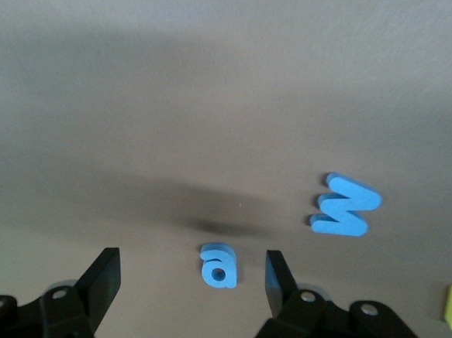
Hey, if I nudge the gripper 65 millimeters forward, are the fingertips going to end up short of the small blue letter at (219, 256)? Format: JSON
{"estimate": false}
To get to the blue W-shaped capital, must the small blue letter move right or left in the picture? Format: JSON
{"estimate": "right"}
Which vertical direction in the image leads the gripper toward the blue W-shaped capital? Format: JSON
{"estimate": "up"}
